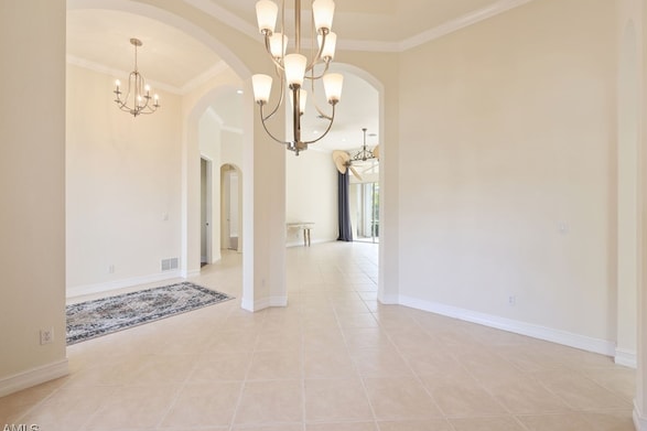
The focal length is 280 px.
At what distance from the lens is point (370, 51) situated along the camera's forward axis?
3843 millimetres

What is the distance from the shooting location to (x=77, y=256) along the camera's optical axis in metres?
4.18

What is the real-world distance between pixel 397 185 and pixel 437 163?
0.59 meters

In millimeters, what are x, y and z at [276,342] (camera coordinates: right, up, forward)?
(-482, -1272, 2846)

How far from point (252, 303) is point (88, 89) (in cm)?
418

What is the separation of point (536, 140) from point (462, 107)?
0.88 m

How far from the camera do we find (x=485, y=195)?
10.8 ft

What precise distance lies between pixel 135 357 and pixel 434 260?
341 cm

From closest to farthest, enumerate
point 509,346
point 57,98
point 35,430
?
point 35,430
point 57,98
point 509,346

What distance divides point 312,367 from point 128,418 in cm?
130

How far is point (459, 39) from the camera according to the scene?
11.3ft

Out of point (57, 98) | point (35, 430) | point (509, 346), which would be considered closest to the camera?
point (35, 430)

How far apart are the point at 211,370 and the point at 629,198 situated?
3.80 meters

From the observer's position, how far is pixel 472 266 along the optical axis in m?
3.41

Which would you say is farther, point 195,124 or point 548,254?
point 195,124

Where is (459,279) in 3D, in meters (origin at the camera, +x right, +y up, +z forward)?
(1.65, -0.78, 3.50)

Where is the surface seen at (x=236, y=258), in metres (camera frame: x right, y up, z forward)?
(-2.32, -1.13, 7.39)

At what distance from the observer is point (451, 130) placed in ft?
11.5

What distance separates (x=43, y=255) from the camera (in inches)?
81.6

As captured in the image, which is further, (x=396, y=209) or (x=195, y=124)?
(x=195, y=124)

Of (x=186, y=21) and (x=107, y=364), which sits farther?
(x=186, y=21)

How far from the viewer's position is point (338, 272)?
5.95 meters

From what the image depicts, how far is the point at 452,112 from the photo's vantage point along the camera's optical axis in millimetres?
3479
